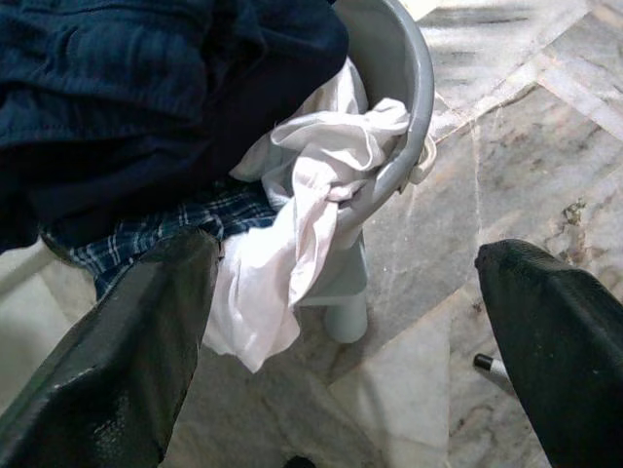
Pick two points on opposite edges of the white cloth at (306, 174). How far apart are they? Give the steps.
Real span ≈ 26.2 cm
Endpoints: (215, 349), (358, 77)
Span in pixels = √((358 − 215)² + (349 − 77)²) = 307 px
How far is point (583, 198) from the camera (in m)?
0.88
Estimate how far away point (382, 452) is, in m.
0.70
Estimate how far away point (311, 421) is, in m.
0.73
